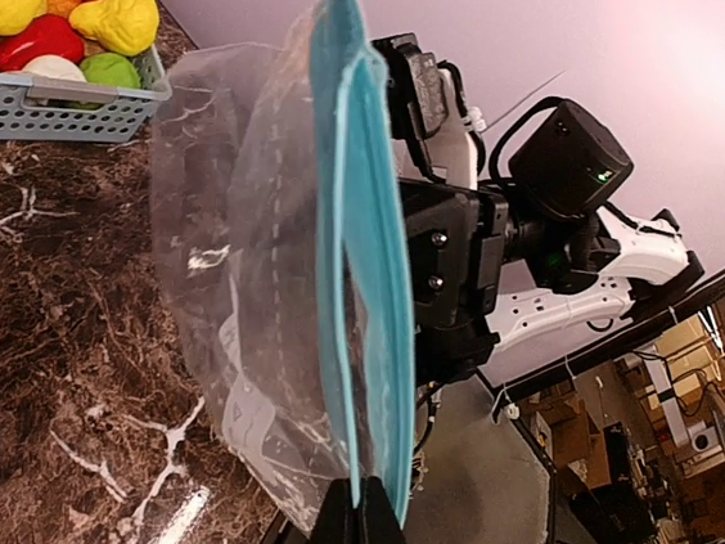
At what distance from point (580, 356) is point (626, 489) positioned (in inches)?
116.65

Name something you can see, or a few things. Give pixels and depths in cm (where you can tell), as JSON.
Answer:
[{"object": "teal zipper strip", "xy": [360, 247]}, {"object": "basket", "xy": [36, 108], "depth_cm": 27.4}]

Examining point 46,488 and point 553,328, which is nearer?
point 46,488

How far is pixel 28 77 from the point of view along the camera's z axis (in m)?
0.240

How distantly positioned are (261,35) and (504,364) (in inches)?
27.72

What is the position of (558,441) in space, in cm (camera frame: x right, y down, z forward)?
(147.6, 127.4, 293.1)

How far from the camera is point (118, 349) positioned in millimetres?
304

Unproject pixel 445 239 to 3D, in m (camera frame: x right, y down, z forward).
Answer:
(0.038, -0.014, 0.198)

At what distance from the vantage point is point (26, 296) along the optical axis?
0.259 meters

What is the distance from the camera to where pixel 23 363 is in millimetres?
238

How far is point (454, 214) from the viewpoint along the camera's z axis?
0.194 metres

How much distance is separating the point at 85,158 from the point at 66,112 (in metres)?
0.059

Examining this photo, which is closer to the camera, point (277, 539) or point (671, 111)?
point (277, 539)

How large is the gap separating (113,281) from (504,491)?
647mm

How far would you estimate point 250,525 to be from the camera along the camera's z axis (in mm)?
312

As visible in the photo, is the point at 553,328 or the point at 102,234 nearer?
the point at 102,234

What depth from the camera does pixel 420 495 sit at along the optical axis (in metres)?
0.486

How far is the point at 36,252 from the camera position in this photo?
27.9cm
